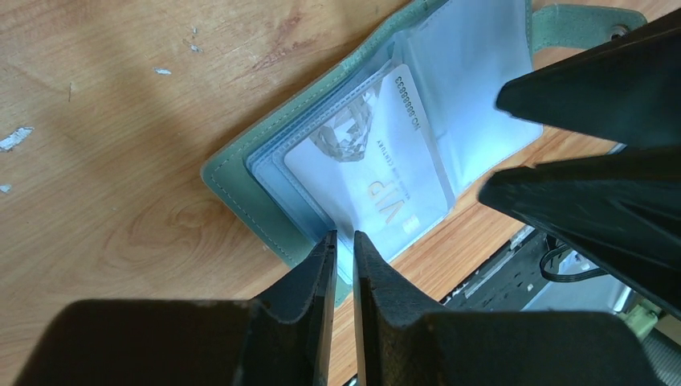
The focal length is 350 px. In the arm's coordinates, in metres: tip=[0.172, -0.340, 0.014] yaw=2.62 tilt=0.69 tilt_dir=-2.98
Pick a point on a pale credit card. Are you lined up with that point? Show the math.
Pale credit card: at (364, 161)
Spot straight below the gripper: (332, 227)
Error right in the picture ≈ 0.006 m
Error up in the picture ≈ 0.035 m
Picture right, in the arm's axes = (cos(yaw), sin(yaw)) = (cos(2.62), sin(2.62)) = (-0.867, 0.498)
Picture up, in the arm's axes = (-sin(yaw), cos(yaw)) = (-0.498, -0.867)
Move = error right · picture right + error up · picture up = 0.006 · (-0.867, 0.498) + 0.035 · (-0.498, -0.867) = (-0.023, -0.027) m
New position = tip + move = (0.172, -0.340) + (-0.023, -0.027) = (0.149, -0.367) m
Length of the move = √((-0.023)² + (-0.027)²) = 0.035 m
Lined up (within 0.02 m)? 0.035 ≥ 0.02, so no
